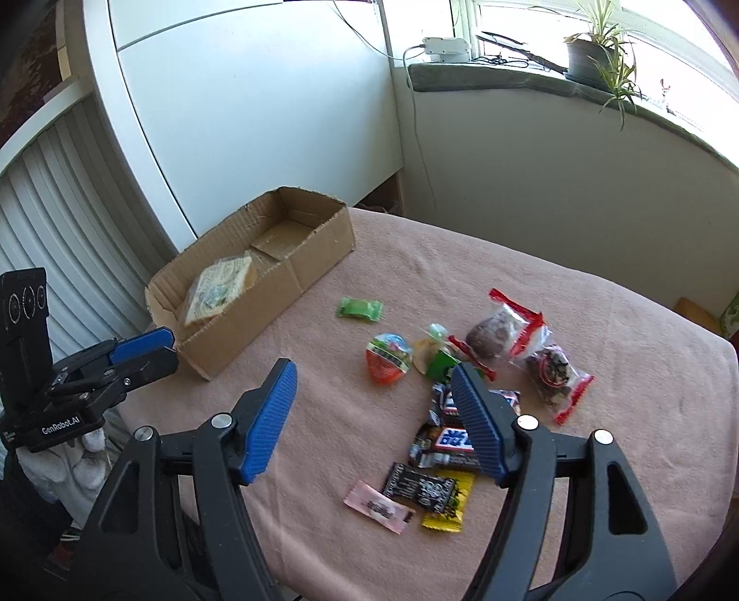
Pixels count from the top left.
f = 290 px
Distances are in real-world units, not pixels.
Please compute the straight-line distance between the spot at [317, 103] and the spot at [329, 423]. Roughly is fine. Roughly 560 millimetres.
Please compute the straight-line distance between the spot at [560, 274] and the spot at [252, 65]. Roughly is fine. Roughly 553 millimetres.
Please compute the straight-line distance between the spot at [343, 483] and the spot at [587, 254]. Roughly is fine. Roughly 769 millimetres.
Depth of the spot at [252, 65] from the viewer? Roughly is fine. Roughly 330 millimetres.
